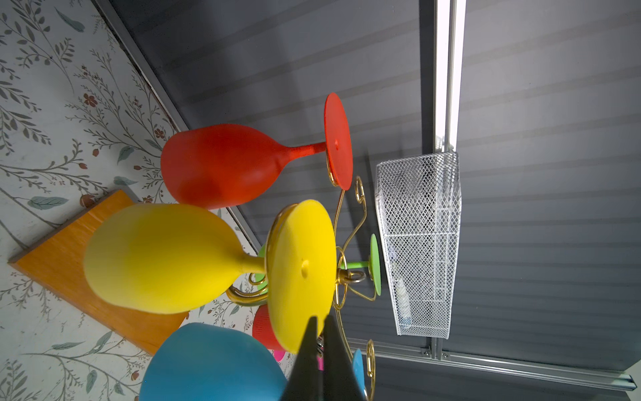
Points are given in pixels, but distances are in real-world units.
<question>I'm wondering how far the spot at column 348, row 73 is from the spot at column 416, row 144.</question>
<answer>0.157m</answer>
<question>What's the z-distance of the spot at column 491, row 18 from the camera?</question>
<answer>0.272m</answer>
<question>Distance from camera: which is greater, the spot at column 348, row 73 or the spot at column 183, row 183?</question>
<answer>the spot at column 348, row 73</answer>
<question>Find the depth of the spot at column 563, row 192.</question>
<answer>0.371m</answer>
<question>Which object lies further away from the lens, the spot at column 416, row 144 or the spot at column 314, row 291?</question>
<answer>the spot at column 416, row 144</answer>
